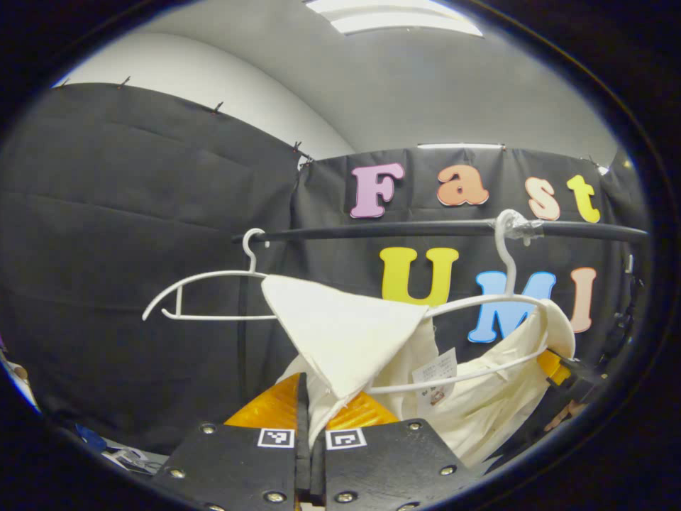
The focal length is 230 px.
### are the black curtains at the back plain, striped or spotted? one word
Plain

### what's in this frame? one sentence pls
A gripper is holding part of a cream garment near white hangers on a black rail, with black curtains and colourful letters spelling Fast UMI behind.

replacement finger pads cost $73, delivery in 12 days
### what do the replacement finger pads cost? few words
$73

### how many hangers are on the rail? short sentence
There are two hangers on the rail.

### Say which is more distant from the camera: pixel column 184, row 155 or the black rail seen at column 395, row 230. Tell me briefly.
Pixel column 184, row 155 is further.

